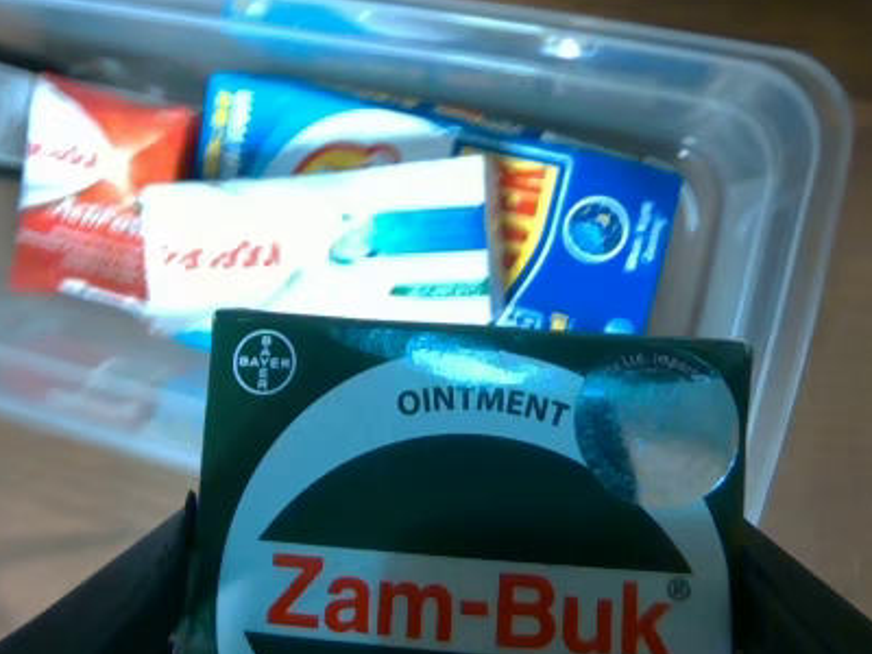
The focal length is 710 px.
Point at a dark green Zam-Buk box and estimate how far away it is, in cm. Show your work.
Pixel: (471, 509)
Edges: (201, 504), (734, 538)
Span in pixels = √((734 - 201)² + (538 - 504)²) = 534 px
Physical span ≈ 5.8 cm
Distance from the camera = focal length × physical span / span in pixels = 710 × 5.8 / 534 = 7.7 cm
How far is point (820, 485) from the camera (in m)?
0.251
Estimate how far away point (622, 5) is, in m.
0.255
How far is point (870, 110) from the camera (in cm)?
24.2
